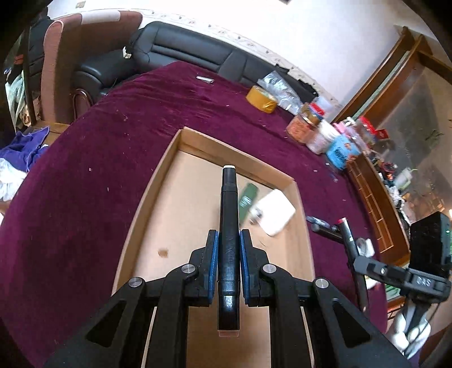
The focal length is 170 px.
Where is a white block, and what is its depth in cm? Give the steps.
Location: (275, 216)
Endpoints: (259, 199), (283, 228)
Size in the image = sqrt((283 - 259)**2 + (228 - 199)**2) = 38 px
Actual size ~ 5.1 cm
Depth = focal length * actual size / size in the image = 170 * 5.1 / 38 = 22.8 cm
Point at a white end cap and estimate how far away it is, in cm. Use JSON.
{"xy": [228, 166], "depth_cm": 16.4}
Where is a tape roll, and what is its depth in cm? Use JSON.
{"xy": [261, 99], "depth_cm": 49.9}
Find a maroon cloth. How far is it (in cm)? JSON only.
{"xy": [84, 198], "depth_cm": 13.7}
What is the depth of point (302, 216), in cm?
23.7
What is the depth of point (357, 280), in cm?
12.8
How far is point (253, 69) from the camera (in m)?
1.148
